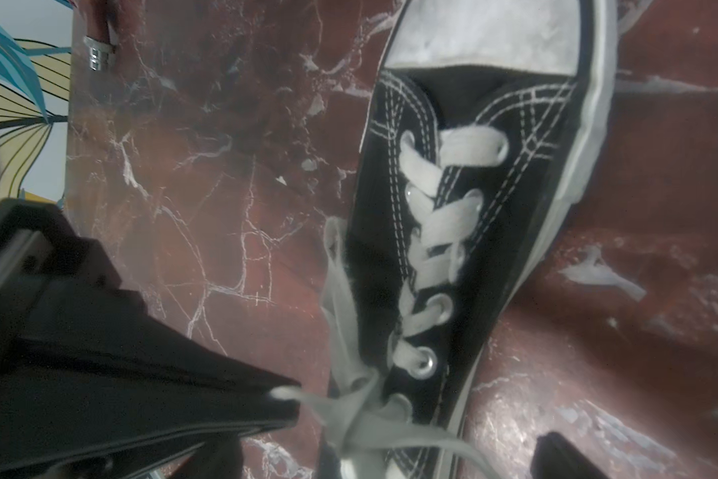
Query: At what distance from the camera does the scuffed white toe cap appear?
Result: 9.9cm
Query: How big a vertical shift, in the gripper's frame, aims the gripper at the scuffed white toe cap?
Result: up 10.3cm
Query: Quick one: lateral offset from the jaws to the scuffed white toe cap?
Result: right 2.9cm
